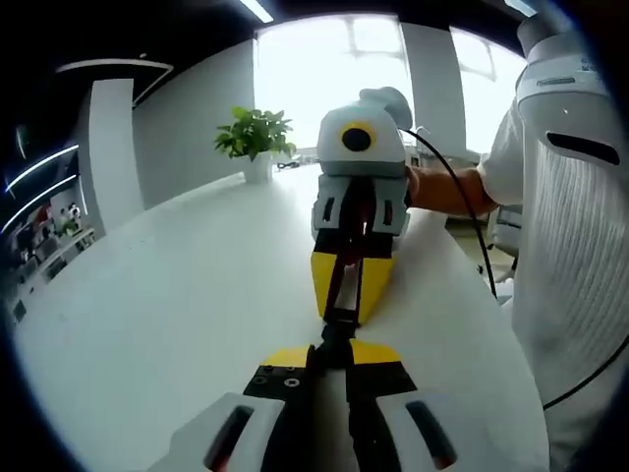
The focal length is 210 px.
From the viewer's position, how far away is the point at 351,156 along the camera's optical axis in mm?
134

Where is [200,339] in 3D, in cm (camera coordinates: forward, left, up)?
(13.5, 9.9, -7.4)

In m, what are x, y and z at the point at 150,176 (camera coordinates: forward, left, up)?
(2.168, 2.577, 1.060)

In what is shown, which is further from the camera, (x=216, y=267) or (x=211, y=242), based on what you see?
(x=211, y=242)

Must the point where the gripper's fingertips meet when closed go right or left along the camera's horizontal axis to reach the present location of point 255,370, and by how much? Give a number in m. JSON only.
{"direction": "left", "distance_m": 0.042}

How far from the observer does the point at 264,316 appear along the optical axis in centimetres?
16.0

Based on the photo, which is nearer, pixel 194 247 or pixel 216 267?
pixel 216 267

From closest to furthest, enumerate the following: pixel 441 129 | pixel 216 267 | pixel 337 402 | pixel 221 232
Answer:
pixel 337 402 → pixel 216 267 → pixel 221 232 → pixel 441 129

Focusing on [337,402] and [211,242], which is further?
[211,242]

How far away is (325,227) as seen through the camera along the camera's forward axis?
6.64 inches

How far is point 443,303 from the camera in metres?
0.151

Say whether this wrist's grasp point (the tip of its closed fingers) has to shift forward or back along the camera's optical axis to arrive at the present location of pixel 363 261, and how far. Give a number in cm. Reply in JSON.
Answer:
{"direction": "forward", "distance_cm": 2.5}

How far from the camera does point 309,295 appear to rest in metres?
0.180

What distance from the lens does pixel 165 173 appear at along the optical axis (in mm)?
2158

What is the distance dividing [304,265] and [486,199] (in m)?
0.337

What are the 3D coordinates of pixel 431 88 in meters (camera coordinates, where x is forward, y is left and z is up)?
(1.455, -1.110, 1.642)

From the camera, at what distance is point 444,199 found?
0.276 metres

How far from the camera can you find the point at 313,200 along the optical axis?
0.465m

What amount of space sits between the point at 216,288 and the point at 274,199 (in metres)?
0.355

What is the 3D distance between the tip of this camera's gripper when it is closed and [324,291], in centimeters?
3.3

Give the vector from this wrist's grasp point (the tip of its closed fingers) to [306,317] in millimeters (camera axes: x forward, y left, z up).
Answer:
(32, 11, -4)

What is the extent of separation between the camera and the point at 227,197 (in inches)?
24.51

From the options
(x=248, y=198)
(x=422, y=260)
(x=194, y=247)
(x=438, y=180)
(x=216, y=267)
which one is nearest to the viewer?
(x=422, y=260)

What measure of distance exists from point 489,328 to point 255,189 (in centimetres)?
73.1

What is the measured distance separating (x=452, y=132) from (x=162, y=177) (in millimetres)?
3687

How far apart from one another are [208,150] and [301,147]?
113.1cm

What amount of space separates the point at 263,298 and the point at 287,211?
9.92 inches
